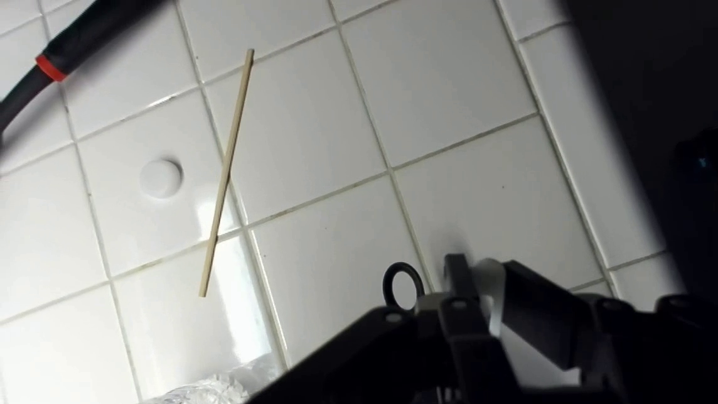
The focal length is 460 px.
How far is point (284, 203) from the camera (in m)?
0.323
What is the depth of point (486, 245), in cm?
29.5
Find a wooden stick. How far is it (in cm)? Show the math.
Location: (249, 54)
Opposite edges: (201, 297), (250, 49)
Size in the image = sqrt((250 - 201)^2 + (297 - 49)^2) = 253 px
Actual size: about 18.3 cm
Distance from the camera = focal length * actual size / size in the image = 460 * 18.3 / 253 = 33.3 cm
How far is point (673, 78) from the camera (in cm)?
114.2
